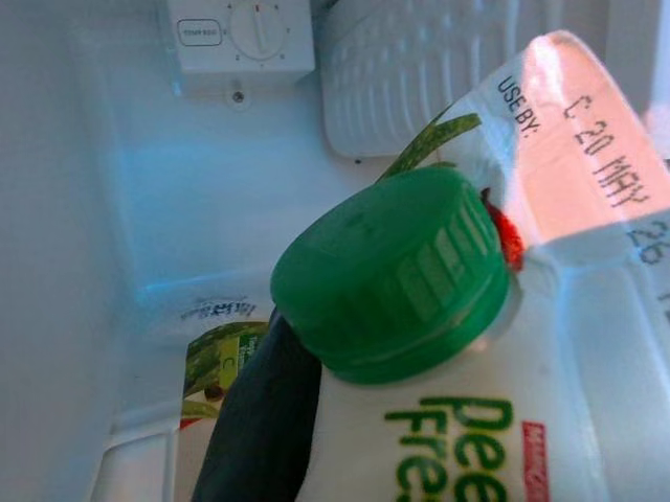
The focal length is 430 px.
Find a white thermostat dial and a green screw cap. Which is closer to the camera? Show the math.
White thermostat dial: at (257, 26), depth ≈ 25.6 cm
Green screw cap: at (396, 277), depth ≈ 6.3 cm
Depths: 6.3 < 25.6
Answer: green screw cap
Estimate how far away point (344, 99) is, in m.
0.287
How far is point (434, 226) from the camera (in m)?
0.065
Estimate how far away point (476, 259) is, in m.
0.064
